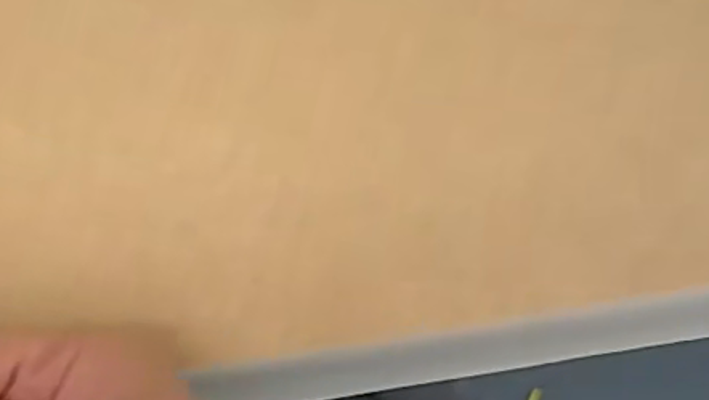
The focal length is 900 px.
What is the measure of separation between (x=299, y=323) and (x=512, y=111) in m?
0.093

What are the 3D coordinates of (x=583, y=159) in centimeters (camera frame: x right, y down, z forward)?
(7.4, -1.3, 28.6)

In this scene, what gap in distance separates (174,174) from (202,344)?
5.2cm

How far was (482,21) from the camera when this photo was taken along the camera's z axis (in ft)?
0.938

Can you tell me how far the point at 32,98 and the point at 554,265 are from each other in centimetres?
16.9

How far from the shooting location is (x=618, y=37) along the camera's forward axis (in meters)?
0.287

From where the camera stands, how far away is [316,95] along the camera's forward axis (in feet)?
0.929

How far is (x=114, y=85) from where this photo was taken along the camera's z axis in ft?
0.931

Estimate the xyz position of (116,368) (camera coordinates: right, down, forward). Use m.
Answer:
(-0.057, 0.040, 0.233)

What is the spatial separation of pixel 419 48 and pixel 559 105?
0.160ft

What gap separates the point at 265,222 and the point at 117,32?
2.93 inches

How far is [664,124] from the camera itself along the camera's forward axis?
288mm

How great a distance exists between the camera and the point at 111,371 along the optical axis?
0.758 ft

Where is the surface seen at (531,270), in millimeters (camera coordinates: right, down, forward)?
(56, 22, 284)

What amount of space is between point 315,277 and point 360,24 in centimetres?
8.0

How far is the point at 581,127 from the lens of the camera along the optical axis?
0.286 metres

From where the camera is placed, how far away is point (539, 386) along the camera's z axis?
3.355ft

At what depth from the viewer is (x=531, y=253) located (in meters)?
0.285
